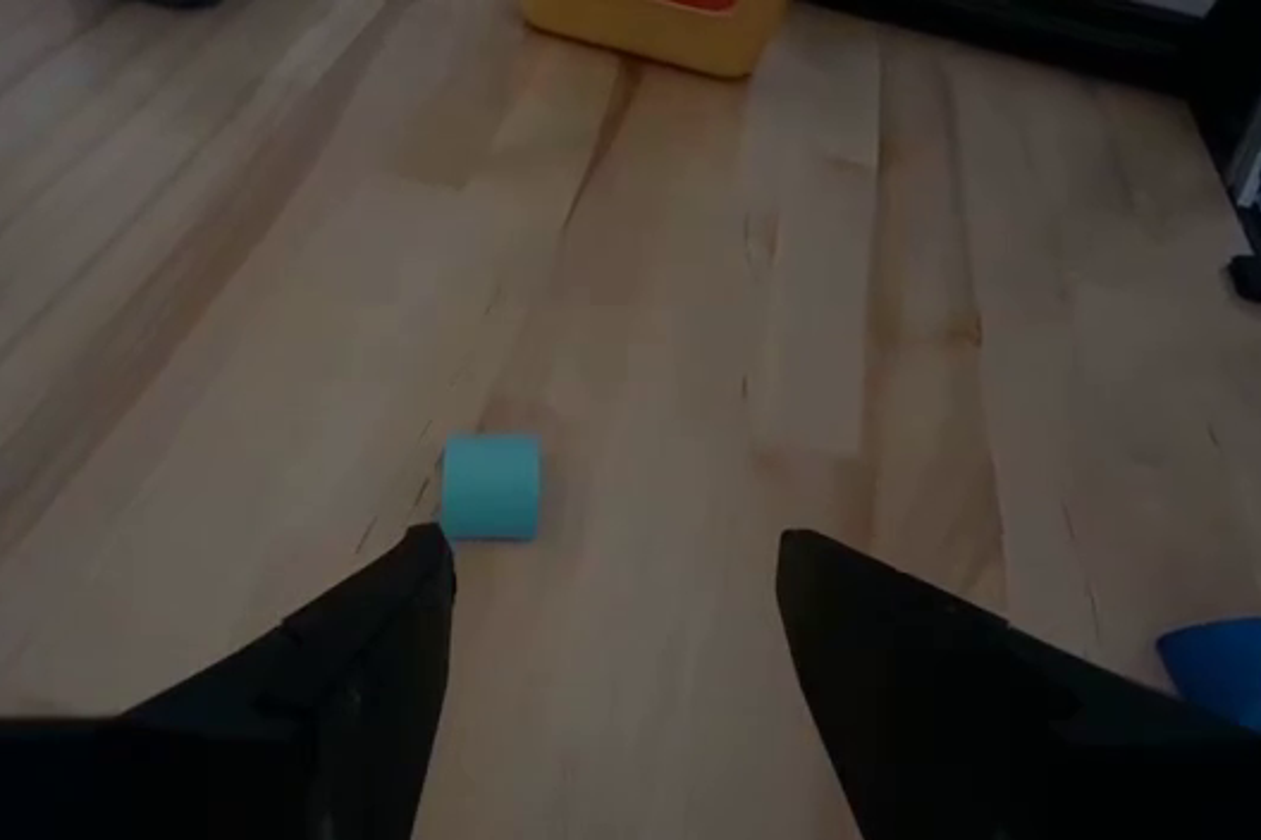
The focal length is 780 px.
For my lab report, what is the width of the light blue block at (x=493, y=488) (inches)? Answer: Approx. 1.2 inches.
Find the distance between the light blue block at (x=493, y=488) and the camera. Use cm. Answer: Approx. 23.4 centimeters.
